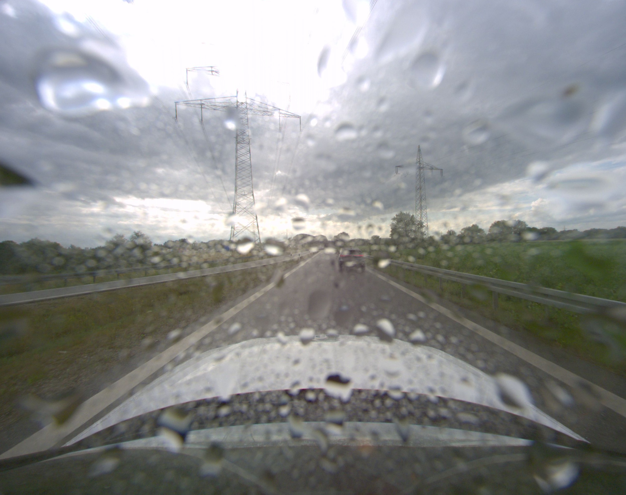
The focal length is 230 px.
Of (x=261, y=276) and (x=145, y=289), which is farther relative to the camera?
(x=261, y=276)

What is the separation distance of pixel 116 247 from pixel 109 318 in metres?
72.0

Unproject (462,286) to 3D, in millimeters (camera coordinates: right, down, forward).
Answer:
(4311, 1166, 6948)

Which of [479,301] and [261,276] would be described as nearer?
[479,301]

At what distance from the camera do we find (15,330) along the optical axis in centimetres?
517

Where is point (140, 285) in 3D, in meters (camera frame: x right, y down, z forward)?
(-7.68, 1.67, 10.18)

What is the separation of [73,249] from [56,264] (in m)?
6.87

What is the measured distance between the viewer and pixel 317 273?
1371 cm

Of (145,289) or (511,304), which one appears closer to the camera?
(511,304)

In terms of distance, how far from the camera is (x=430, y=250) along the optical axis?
13.7 m

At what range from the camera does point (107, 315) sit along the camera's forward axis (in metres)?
6.49

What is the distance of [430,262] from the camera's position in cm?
1368

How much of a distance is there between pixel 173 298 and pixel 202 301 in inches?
92.3

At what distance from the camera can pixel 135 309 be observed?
7.16 m

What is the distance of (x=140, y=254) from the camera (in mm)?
63001

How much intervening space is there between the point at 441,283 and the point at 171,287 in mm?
11441

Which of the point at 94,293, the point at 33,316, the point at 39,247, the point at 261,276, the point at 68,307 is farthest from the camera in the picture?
the point at 39,247

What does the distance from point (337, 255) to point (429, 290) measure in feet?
21.8

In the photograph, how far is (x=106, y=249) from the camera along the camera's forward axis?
60.8 m

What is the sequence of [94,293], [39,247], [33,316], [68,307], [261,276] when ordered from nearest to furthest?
[33,316] → [68,307] → [94,293] → [261,276] → [39,247]

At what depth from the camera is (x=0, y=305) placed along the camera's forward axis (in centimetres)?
687

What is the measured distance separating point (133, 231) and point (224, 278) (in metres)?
69.3

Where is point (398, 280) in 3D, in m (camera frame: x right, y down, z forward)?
(3.79, 1.59, 10.96)
